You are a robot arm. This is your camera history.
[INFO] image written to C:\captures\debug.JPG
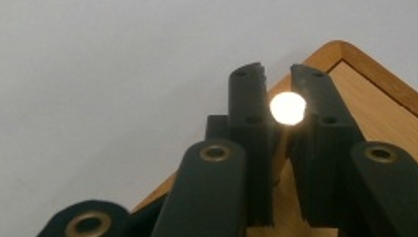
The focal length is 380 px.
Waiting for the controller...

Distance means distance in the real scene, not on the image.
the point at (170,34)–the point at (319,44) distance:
6.7cm
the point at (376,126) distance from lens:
13.7cm
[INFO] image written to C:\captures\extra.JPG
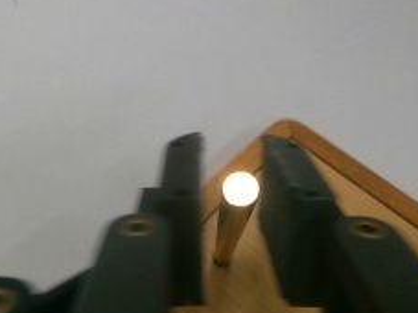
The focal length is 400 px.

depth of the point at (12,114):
16.6cm
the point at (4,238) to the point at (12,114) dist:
5.6cm
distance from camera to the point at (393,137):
18.2cm
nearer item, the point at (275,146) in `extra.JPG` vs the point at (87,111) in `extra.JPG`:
The point at (275,146) in `extra.JPG`
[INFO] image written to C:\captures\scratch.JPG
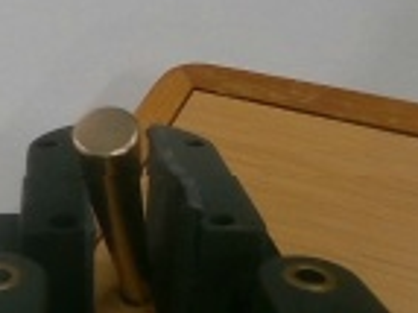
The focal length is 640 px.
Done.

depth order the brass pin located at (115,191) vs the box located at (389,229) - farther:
The box
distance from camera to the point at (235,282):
8.0cm
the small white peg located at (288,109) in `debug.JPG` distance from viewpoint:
9.3cm
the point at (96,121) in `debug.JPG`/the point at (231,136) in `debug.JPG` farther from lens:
The point at (96,121) in `debug.JPG`
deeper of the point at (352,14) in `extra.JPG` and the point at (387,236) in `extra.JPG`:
The point at (352,14) in `extra.JPG`
